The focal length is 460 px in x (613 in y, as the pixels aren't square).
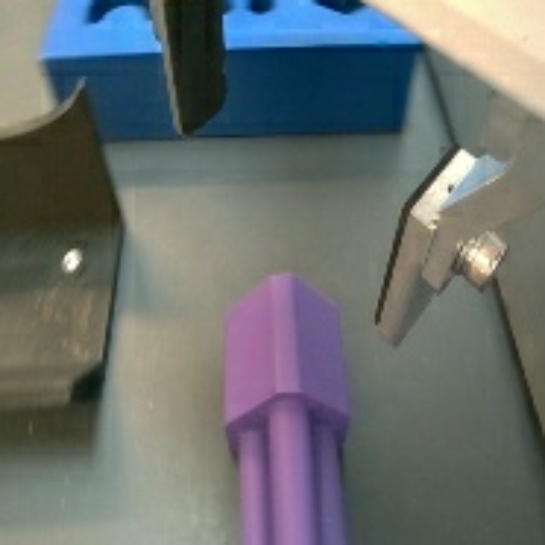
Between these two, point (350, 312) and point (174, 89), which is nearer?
point (174, 89)

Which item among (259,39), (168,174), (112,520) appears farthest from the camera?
(168,174)

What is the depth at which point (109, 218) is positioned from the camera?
263mm

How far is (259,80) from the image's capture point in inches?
11.14

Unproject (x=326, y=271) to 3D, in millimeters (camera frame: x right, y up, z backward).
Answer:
(30, 1, -255)

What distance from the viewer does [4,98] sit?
33.5 centimetres

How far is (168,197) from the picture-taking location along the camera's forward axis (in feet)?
0.932

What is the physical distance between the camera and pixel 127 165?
0.299m

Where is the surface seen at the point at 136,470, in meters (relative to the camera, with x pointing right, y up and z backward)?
(-0.062, -0.067, -0.205)

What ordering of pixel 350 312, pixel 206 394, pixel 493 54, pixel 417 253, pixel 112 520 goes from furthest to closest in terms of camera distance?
pixel 350 312 > pixel 206 394 > pixel 112 520 > pixel 417 253 > pixel 493 54

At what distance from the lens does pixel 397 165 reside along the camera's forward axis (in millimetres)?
294

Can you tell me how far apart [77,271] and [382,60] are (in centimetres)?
19.9

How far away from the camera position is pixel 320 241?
26.5cm

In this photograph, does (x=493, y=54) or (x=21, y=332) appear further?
(x=21, y=332)

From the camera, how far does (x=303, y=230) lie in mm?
270

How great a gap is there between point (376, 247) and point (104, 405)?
0.159 m

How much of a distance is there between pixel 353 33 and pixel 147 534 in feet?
0.758

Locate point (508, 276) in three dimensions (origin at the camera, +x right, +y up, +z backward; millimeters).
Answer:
(122, -2, -236)

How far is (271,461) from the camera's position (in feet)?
0.551

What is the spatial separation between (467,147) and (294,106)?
0.109 meters

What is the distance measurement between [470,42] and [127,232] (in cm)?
23.2

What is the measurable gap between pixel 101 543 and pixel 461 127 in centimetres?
26.8

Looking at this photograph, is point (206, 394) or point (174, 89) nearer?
point (174, 89)
